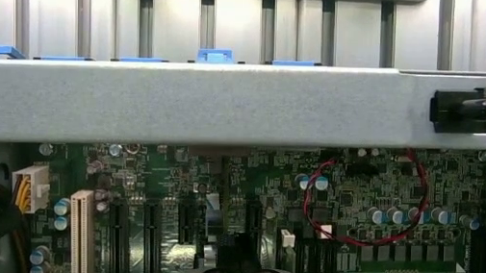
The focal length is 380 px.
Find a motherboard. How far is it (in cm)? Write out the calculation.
Position in the image: (163, 205)
Endpoints: (31, 229), (473, 235)
Size in the image = √((473 - 31)² + (235 - 229)²) = 442 px
Physical size ≈ 27.5 cm
Depth = focal length × physical size / size in the image = 380 × 27.5 / 442 = 23.6 cm
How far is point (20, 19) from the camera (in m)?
0.240
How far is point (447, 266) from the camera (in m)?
0.238
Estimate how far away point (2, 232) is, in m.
0.177
